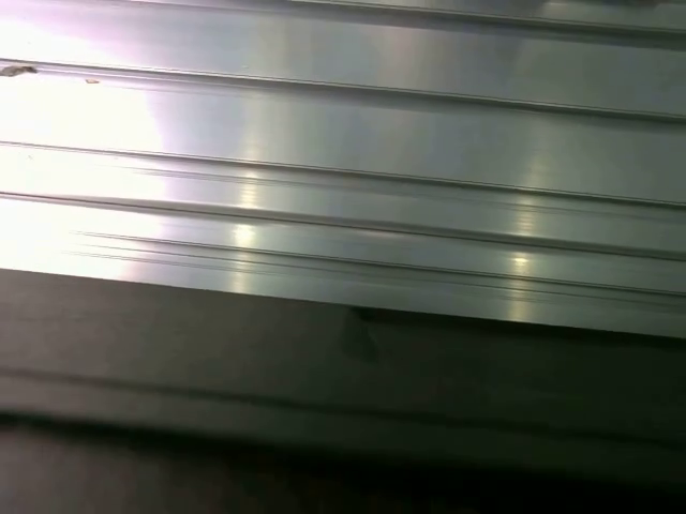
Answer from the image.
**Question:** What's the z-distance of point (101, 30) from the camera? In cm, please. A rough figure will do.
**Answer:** About 20 cm from the camera.

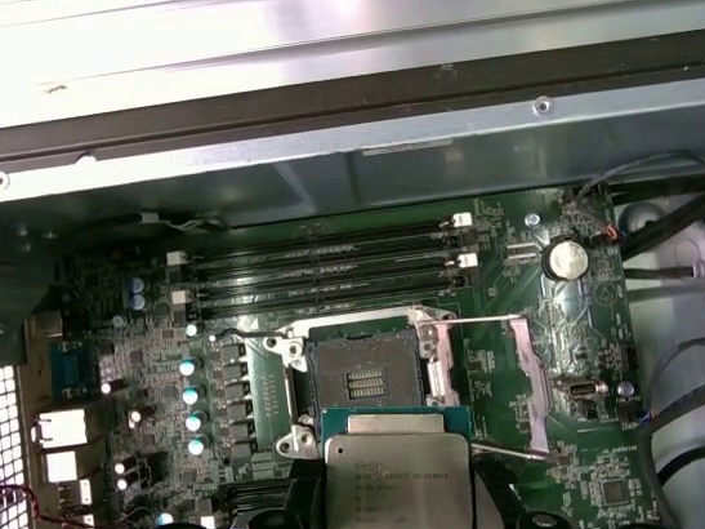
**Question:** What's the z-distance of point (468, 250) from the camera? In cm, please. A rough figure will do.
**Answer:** About 26 cm from the camera.

